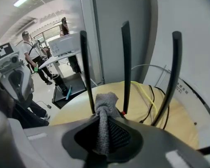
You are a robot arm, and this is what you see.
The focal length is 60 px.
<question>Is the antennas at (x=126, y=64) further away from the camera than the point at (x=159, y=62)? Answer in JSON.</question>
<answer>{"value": false}</answer>
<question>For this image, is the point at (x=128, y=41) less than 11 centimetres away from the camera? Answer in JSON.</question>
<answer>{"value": true}</answer>
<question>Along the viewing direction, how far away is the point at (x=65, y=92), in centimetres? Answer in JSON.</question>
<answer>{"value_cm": 58.5}</answer>
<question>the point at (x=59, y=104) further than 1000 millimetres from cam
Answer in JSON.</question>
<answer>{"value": false}</answer>
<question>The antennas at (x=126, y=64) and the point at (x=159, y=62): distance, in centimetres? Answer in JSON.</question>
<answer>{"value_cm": 31.5}</answer>
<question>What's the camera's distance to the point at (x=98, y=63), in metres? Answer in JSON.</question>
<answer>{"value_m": 0.287}</answer>
